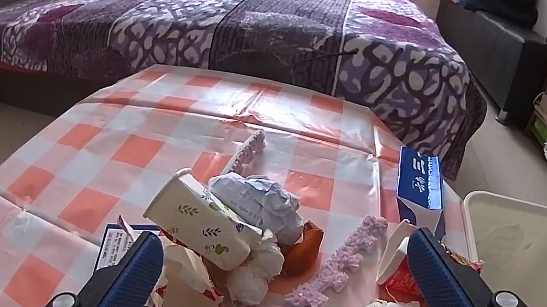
Is it false that the paper cup at pixel x=182, y=208 sits right of the photo's centre?
Answer: yes
Which half of the frame is the worse place to drop a tool that must not touch the paper cup at pixel x=182, y=208, left or right?
Answer: left
